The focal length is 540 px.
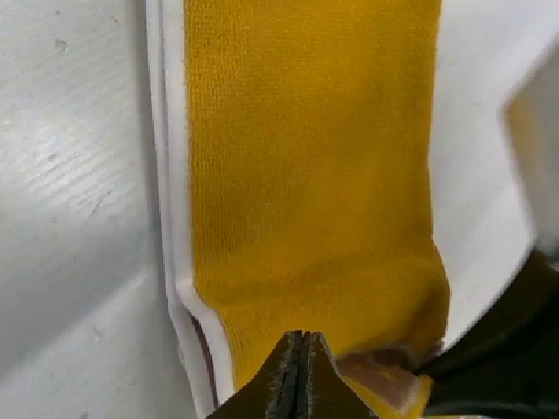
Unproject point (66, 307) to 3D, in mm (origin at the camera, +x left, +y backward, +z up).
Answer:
(65, -170, -30)

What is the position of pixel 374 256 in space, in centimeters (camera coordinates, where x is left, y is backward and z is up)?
(-4.1, -22.5, -2.0)

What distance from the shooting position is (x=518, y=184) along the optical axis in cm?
34.1

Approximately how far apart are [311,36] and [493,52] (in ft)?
0.472

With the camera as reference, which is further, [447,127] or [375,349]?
[447,127]

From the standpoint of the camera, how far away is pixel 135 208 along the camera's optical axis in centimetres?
17.8

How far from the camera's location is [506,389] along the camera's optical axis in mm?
165

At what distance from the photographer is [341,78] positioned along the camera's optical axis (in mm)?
208

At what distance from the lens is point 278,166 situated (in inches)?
7.79

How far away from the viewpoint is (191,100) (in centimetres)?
17.7

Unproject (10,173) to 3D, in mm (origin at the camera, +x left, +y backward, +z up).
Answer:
(73, -154, 9)

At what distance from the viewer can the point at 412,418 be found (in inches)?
7.64

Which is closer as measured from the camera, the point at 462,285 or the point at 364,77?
the point at 364,77

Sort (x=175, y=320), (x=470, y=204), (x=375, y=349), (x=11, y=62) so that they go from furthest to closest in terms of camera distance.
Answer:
(x=470, y=204) → (x=375, y=349) → (x=175, y=320) → (x=11, y=62)

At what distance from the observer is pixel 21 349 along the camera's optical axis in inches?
6.44

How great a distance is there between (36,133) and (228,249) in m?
0.070

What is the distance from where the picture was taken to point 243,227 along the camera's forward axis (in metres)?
0.194

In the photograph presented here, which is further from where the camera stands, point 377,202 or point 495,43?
point 495,43

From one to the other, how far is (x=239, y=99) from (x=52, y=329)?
94 mm

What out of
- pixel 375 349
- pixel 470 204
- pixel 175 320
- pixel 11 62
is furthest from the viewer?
pixel 470 204

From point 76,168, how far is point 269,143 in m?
0.065

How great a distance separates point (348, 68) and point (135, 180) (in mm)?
91

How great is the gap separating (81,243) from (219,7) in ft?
0.280
